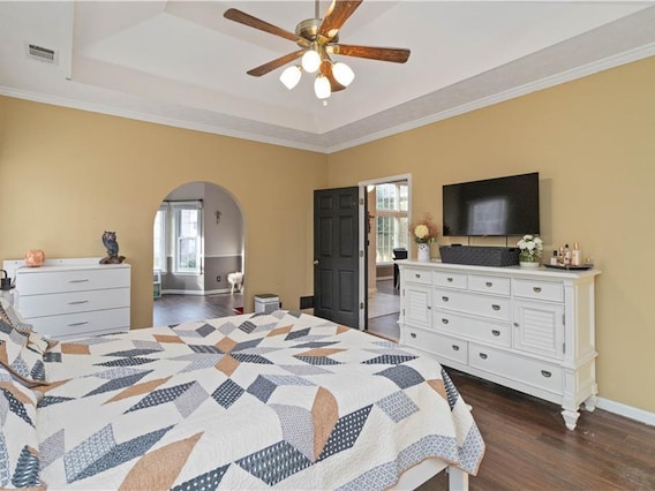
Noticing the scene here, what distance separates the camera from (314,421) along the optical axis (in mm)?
1314

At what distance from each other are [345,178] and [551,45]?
123 inches

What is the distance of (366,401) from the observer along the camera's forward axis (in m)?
1.46

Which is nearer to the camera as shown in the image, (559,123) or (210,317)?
(559,123)

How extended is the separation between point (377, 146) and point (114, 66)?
3.12 m

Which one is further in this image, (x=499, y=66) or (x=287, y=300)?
(x=287, y=300)

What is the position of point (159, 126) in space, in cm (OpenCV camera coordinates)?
(-198, -141, 421)

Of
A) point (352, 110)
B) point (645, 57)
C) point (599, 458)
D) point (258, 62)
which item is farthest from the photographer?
point (352, 110)

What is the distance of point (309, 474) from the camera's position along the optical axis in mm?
1235

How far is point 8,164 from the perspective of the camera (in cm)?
338

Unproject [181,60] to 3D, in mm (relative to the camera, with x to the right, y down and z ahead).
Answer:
(-1430, -1811, 3492)

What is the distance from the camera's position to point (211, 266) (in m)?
7.98

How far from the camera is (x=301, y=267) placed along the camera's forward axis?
5.49 m

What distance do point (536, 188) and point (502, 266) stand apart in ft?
2.47

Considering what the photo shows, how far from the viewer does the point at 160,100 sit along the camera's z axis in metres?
3.73

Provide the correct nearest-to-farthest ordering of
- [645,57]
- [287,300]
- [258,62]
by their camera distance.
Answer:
[645,57] → [258,62] → [287,300]

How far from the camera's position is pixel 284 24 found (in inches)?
116

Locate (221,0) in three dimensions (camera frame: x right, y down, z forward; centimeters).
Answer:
(-78, -181, 264)

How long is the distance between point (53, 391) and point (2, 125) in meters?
3.25

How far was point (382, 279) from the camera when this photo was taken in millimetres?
9778

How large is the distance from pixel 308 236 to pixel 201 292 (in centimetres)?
357

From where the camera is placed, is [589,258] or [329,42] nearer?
[329,42]

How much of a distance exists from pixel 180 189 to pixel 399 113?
5607 millimetres
